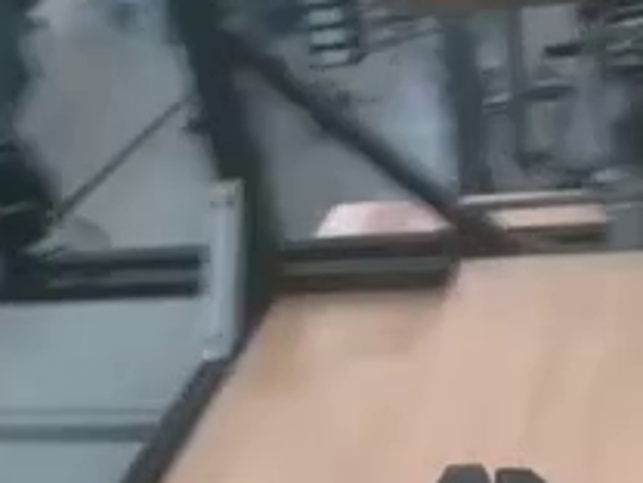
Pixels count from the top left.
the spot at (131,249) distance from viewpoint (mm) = 987
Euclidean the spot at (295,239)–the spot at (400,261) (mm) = 104
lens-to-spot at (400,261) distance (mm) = 878
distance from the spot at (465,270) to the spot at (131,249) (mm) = 510
